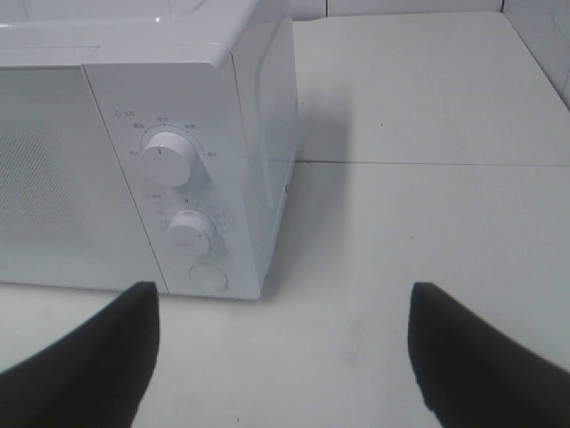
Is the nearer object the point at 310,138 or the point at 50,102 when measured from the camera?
the point at 50,102

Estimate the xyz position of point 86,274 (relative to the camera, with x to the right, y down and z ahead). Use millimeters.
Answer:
(-194, 76, 440)

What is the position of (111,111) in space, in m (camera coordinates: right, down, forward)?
(-0.121, -0.059, 0.312)

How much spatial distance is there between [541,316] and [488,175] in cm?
21.5

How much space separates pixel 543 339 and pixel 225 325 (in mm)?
283

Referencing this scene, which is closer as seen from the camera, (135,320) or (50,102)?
(135,320)

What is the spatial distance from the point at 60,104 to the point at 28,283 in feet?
0.857

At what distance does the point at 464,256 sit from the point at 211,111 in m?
0.315

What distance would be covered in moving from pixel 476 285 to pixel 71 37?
41.6cm

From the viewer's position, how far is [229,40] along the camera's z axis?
0.310 m

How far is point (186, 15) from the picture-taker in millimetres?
354

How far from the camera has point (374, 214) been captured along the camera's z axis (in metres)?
0.530

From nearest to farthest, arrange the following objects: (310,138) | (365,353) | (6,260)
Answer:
(365,353)
(6,260)
(310,138)

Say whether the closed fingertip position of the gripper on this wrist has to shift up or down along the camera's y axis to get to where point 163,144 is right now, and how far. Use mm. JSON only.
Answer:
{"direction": "up", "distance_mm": 67}

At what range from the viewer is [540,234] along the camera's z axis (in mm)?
487

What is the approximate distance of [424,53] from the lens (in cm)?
86.9

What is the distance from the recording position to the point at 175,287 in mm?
431

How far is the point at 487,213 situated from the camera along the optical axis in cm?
51.8

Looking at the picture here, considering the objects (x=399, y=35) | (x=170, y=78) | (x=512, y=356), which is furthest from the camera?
(x=399, y=35)

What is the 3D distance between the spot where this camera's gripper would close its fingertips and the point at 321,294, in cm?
33.1

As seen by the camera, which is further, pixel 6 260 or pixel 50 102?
pixel 6 260

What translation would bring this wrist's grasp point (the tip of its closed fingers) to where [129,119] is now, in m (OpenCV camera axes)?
(-0.109, -0.086, 0.193)

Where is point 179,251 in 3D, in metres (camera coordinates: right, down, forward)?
(-0.087, 0.045, 0.369)

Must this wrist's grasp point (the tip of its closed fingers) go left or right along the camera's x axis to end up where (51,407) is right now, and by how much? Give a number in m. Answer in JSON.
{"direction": "left", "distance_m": 0.034}

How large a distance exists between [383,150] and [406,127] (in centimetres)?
7.0

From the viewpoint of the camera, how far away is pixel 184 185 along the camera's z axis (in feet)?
1.133

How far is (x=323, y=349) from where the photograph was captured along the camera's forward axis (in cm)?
39.6
